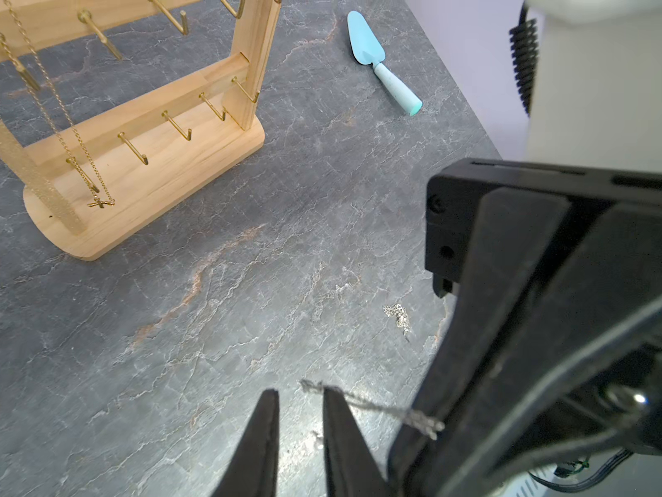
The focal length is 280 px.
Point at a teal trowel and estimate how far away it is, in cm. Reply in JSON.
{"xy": [368, 50], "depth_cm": 48.8}
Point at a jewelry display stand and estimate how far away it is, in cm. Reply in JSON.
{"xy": [156, 161], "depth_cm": 30.1}
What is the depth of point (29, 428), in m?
0.217
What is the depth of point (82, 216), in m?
0.262
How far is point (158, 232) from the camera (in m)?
0.292
